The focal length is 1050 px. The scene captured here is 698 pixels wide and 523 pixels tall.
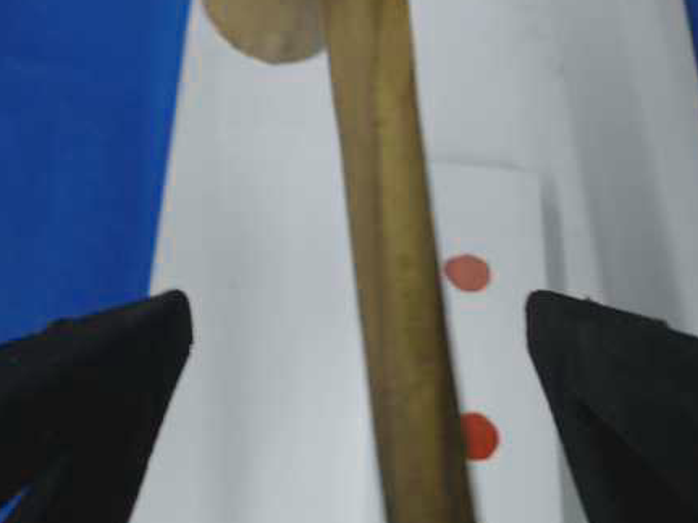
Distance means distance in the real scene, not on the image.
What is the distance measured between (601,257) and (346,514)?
14.1 cm

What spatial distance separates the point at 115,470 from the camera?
0.133m

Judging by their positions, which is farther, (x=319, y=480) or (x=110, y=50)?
(x=110, y=50)

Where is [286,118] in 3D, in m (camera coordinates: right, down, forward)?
(-0.025, -0.056, 0.415)

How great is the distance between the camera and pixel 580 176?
0.415 meters

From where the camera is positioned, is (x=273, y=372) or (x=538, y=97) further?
(x=538, y=97)

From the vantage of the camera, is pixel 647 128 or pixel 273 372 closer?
pixel 273 372

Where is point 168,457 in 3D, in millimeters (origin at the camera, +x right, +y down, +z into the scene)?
(-58, 63, 339)

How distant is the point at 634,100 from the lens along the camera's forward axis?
439mm

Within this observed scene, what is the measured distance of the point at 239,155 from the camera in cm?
40.3

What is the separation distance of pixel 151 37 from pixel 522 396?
0.698ft

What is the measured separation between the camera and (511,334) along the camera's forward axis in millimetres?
356

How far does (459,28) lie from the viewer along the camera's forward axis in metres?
0.450

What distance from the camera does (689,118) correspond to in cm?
43.7

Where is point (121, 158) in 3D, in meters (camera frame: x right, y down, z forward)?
(-0.086, -0.039, 0.400)

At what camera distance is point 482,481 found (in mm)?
330

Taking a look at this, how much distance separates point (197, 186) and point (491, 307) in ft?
0.391

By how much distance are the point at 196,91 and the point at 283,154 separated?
0.149 ft

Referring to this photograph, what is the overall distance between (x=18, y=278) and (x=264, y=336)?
0.088m

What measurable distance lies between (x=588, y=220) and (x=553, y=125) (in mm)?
47

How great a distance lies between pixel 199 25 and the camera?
0.436 meters
